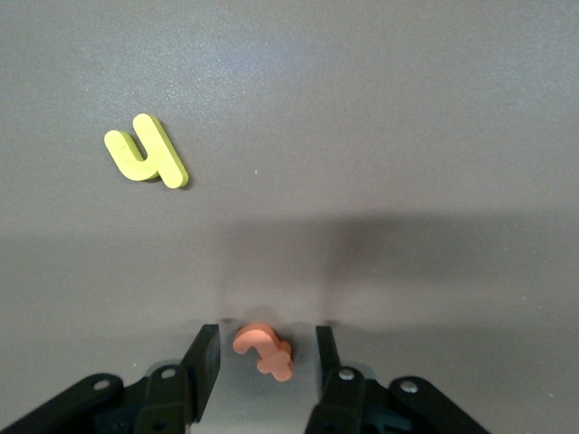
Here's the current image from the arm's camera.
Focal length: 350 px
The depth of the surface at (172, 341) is 169 millimeters.
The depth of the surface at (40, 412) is 94 millimeters.
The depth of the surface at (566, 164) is 150 millimeters.
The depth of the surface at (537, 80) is 145 millimeters.
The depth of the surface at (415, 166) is 152 millimeters.
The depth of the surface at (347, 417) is 88 millimeters.
